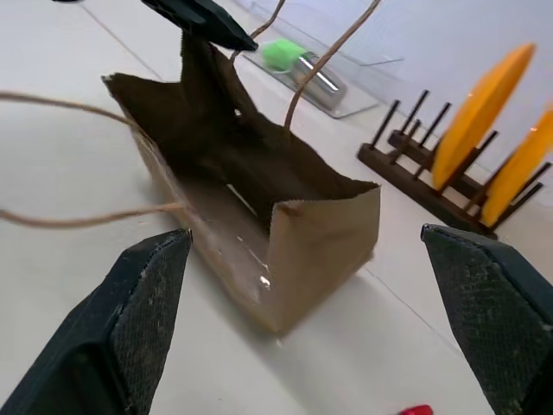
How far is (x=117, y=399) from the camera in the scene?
0.202ft

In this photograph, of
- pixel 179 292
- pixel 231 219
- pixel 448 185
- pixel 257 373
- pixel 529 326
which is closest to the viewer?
pixel 529 326

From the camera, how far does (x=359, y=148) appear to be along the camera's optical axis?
1.715ft

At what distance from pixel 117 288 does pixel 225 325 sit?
201mm

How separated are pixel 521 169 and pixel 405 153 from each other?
188 mm

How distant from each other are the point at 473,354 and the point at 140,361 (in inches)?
2.92

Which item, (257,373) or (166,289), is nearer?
(166,289)

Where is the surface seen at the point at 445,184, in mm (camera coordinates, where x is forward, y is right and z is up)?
(443, 226, 32)

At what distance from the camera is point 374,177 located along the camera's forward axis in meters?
0.48

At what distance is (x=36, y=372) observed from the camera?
2.12 inches

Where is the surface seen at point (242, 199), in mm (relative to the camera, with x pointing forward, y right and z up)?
(338, -30, 9)

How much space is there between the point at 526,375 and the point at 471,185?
0.51m

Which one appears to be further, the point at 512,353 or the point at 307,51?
the point at 307,51

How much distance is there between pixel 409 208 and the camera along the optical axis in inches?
17.62

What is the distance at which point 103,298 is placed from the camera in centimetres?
6.4

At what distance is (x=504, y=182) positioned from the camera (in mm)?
384

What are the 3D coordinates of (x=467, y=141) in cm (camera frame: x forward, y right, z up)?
(39.6, 22.8, 7.9)

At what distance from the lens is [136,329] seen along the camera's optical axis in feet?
0.22

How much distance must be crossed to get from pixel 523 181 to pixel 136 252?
0.42 m

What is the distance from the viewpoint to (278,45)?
59.5cm

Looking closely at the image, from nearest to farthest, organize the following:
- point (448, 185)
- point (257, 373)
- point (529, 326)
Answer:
point (529, 326) → point (257, 373) → point (448, 185)
